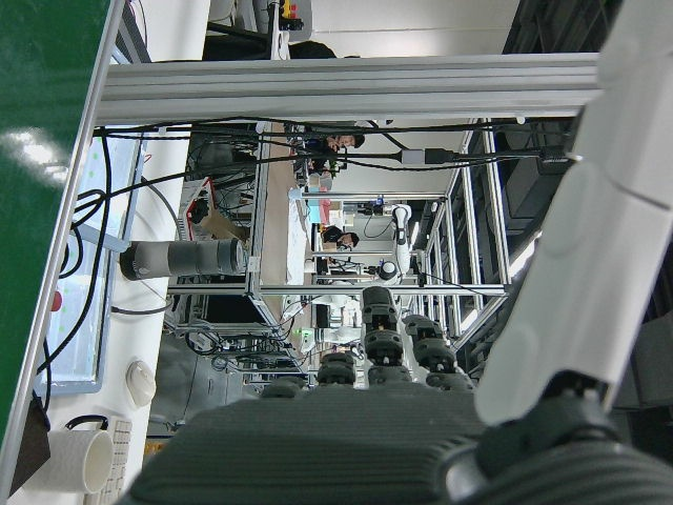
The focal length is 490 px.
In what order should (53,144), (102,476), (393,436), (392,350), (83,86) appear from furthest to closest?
(102,476)
(83,86)
(53,144)
(392,350)
(393,436)

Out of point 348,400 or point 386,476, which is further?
point 348,400

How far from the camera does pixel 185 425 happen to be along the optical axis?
0.097 meters

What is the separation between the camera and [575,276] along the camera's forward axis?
7.7cm

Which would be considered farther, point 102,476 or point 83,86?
point 102,476

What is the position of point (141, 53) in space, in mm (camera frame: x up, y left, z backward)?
(388, 375, -930)

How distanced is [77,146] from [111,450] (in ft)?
1.927

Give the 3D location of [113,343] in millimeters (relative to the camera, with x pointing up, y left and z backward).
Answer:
(-164, 422, -913)

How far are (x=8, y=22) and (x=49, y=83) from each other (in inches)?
1.59

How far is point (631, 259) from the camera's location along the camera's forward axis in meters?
0.074

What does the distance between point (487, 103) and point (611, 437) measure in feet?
1.560

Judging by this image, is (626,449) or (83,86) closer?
(626,449)

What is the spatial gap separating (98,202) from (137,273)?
0.473 metres

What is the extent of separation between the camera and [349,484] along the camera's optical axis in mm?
82

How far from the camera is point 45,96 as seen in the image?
0.283 metres

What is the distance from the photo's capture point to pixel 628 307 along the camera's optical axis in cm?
7.5

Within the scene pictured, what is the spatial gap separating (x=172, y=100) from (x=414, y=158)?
0.261 metres

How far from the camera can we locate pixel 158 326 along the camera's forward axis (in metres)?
1.122

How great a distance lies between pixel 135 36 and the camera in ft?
2.932

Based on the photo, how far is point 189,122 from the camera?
1.701ft

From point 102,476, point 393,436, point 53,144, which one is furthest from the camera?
point 102,476

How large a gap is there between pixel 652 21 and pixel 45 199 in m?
0.301

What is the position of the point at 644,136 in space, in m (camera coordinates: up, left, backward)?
(0.018, -0.047, -0.074)
